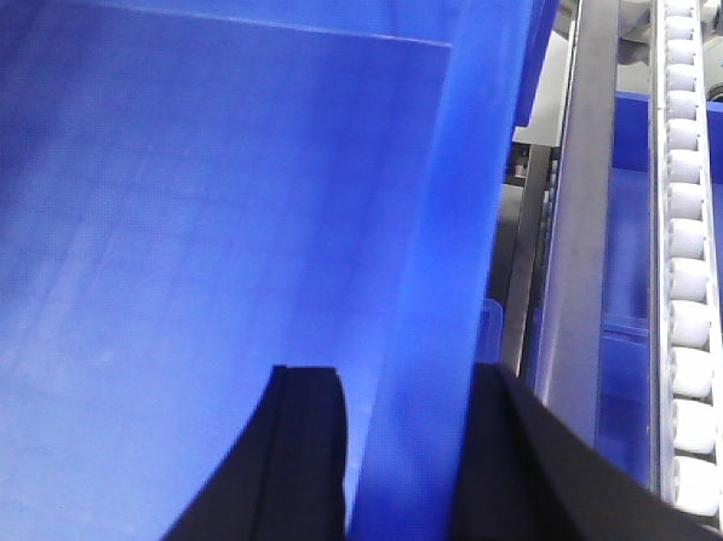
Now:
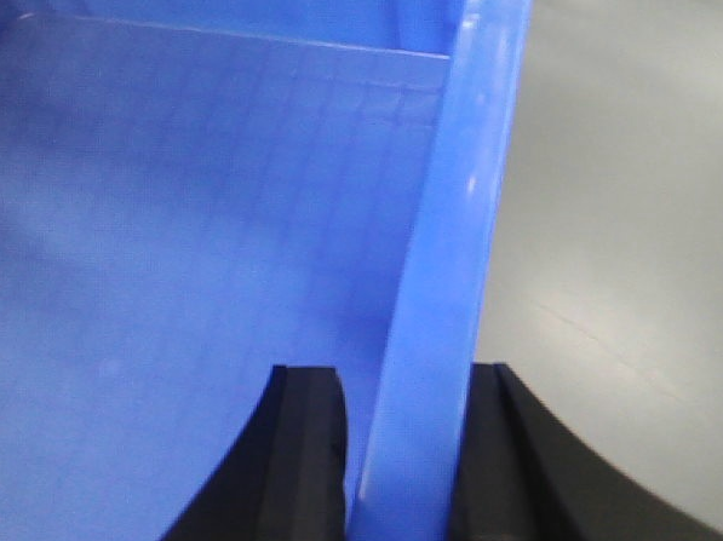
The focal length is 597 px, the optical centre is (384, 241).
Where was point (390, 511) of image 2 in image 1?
moved
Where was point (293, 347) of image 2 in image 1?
hidden
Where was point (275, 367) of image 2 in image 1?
on the gripper
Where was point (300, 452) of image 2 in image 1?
on the gripper
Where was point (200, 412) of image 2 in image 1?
[191, 447]
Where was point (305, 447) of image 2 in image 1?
on the gripper
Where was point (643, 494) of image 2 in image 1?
on the gripper
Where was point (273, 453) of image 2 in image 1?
on the gripper
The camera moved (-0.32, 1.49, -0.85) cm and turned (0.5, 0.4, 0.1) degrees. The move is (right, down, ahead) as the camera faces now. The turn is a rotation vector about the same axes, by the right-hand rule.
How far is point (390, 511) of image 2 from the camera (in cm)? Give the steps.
Same point in image 1: it moved, so can't triangulate
Depth ≈ 9.4 cm
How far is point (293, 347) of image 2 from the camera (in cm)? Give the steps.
Same point in image 1: hidden, so can't triangulate
Depth ≈ 26.1 cm
